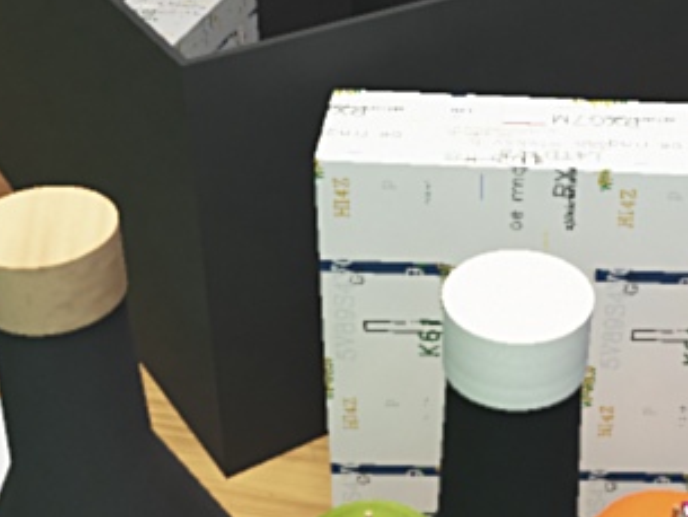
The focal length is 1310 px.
The box located at (565,199) has a depth from the camera of 51 centimetres.
Checking pixel (150,242) against pixel (684,249), the farther from the camera turns out to be pixel (150,242).
From the camera's viewpoint, the farther of pixel (384,393) and pixel (292,445) is pixel (292,445).
